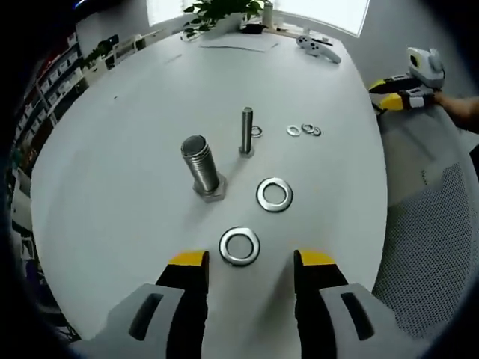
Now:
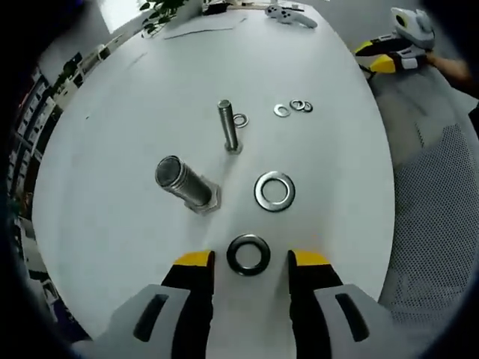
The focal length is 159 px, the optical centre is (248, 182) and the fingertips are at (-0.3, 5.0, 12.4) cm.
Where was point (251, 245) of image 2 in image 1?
[244, 238]
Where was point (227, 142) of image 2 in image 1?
[242, 145]
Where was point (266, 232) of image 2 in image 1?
[260, 229]
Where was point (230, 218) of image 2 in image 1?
[231, 209]
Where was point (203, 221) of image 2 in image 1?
[206, 208]
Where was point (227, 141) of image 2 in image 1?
[242, 144]
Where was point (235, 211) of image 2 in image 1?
[236, 204]
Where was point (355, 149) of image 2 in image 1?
[355, 173]
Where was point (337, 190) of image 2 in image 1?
[331, 205]
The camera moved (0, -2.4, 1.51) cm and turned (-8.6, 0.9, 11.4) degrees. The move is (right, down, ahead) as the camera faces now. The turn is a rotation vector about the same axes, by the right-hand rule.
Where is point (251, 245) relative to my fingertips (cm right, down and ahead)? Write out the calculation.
In image 1: (244, 238)
Lens distortion: small
Corrected for the turn = (244, 238) rotated by (8.6, -0.9, -11.4) degrees = (250, 212)
Disparity in y = 212 - 245 = -33 px
Pixels from centre = 212 - 182 = 30 px
Depth = (focal length · move down - pixels from centre · move ahead) / disparity = (159 · (-2.4) - 30 · 1.51) / (-33) = (-381.6 - 45.3) / (-33) = -426.9 / (-33) = 12.9 cm
Right of the camera ≈ 0.3 cm
Down from the camera ≈ 5.5 cm
Offset = (right, down, depth) - fingertips = (0.3, 5.5, 12.9) - (-0.3, 5.0, 12.4) = (0.6, 0.5, 0.5) cm
Between the fingers? yes
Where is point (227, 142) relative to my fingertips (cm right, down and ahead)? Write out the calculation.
In image 1: (242, 145)
Lens distortion: small
Corrected for the turn = (242, 145) rotated by (8.6, -0.9, -11.4) degrees = (229, 121)
Disparity in y = 121 - 142 = -21 px
Pixels from centre = 121 - 182 = -61 px
Depth = (focal length · move down - pixels from centre · move ahead) / disparity = (159 · (-2.4) - (-61) · 1.51) / (-21) = (-381.6 - (-92.11)) / (-21) = -289.49 / (-21) = 13.8 cm
Right of the camera = (x - centre x) · depth / focal length = (227 - 248) · 13.8 / 159 = -1.8 cm
Down from the camera = (y - centre y) · depth / focal length = (142 - 182) · 13.8 / 159 = -3.5 cm
Offset = (right, down, depth) - fingertips = (-1.8, -3.5, 13.8) - (-0.3, 5.0, 12.4) = (-1.5, -8.5, 1.4) cm
Between the fingers? no
